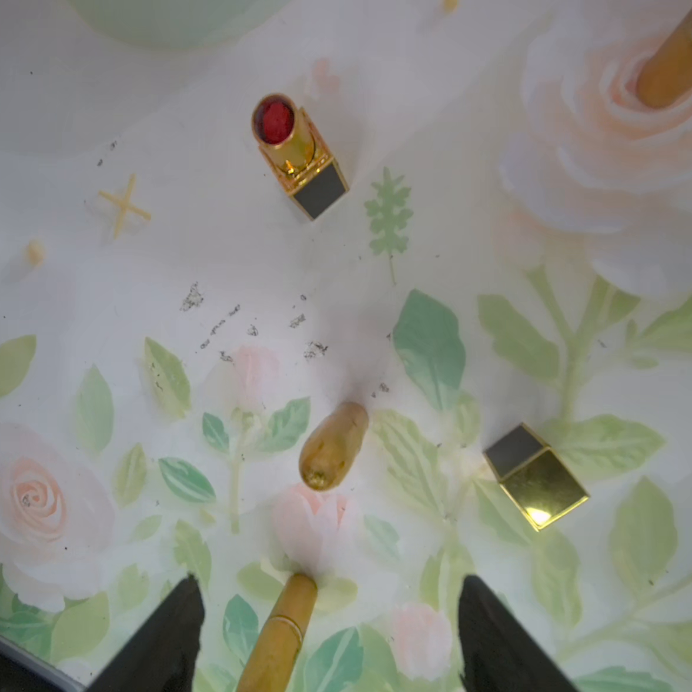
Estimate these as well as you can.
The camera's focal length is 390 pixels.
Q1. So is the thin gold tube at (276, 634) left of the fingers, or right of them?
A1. left

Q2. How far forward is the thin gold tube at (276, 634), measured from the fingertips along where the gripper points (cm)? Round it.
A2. 4 centimeters

